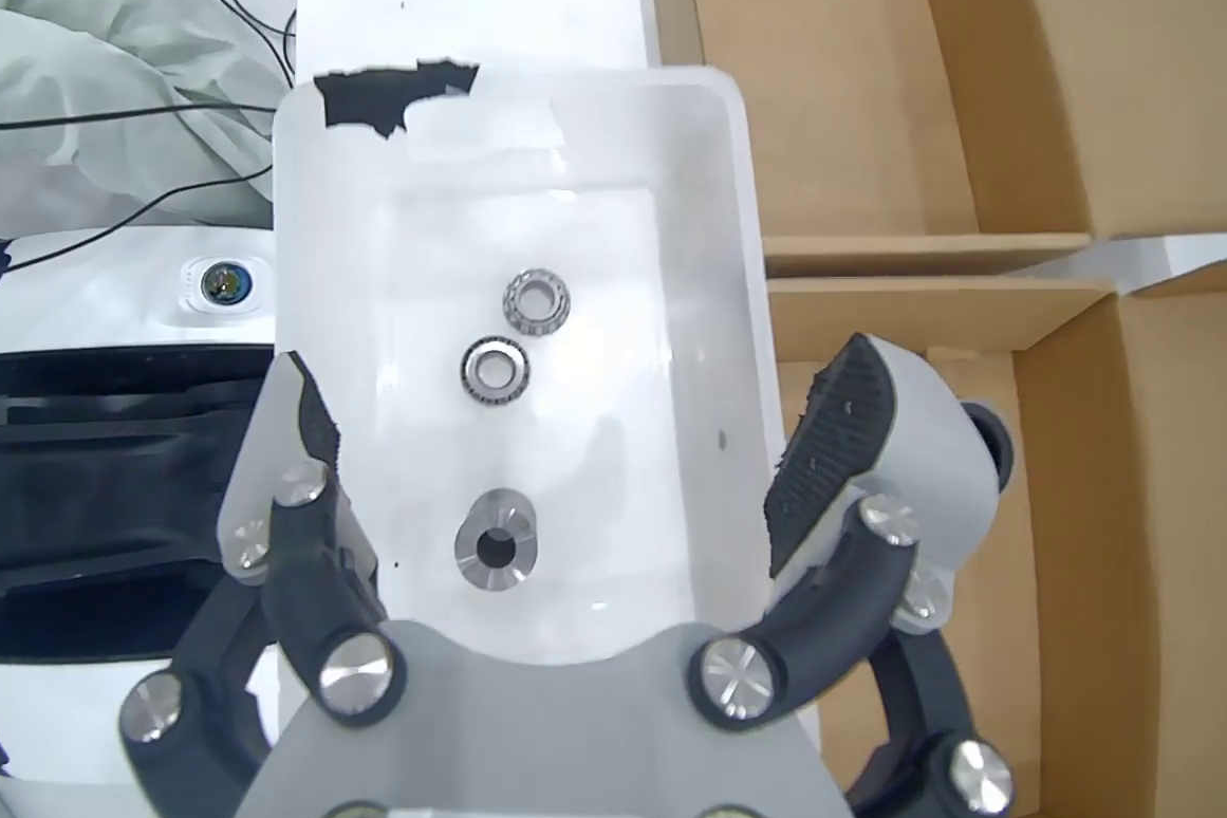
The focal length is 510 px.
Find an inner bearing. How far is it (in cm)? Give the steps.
Pixel: (496, 368)
Endpoints: (495, 336), (495, 405)
Span in the image = 405 - 336 = 69 px
Physical span ~ 3.7 cm
Depth = focal length * physical span / span in the image = 510 * 3.7 / 69 = 27.3 cm
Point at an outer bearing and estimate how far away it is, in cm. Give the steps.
Pixel: (538, 301)
Endpoints: (536, 268), (536, 336)
Span in the image = 336 - 268 = 68 px
Physical span ~ 3.8 cm
Depth = focal length * physical span / span in the image = 510 * 3.8 / 68 = 28.5 cm
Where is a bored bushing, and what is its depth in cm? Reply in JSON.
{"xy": [496, 546], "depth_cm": 23.0}
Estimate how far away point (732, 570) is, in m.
0.24
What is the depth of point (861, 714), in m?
0.27
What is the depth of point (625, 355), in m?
0.29
